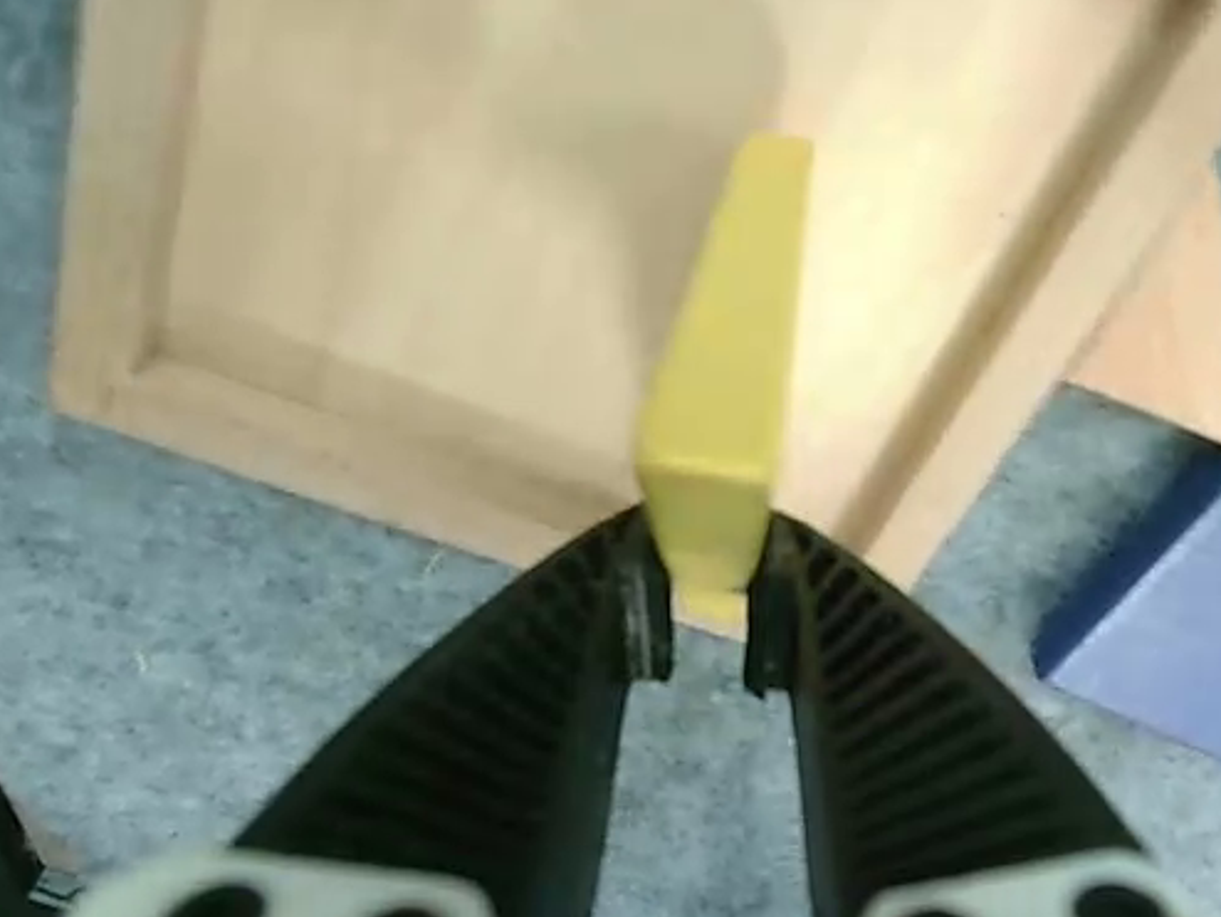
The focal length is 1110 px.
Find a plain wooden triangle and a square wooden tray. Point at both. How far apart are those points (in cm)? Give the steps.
Plain wooden triangle: at (1195, 342), depth ≈ 14.2 cm
Square wooden tray: at (404, 60), depth ≈ 13.2 cm
Difference across the image ≈ 10.3 cm
Depth difference = 14.2 - 13.2 = 1.0 cm
Straight-line distance = sqrt(difference across the image^2 + depth difference^2) = sqrt(10.3^2 + 1.0^2) = 10.3 cm
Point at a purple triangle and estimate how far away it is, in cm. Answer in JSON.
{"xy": [1170, 616], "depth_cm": 16.8}
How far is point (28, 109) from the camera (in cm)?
13.9
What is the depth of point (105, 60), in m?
0.125
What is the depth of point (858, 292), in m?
0.149
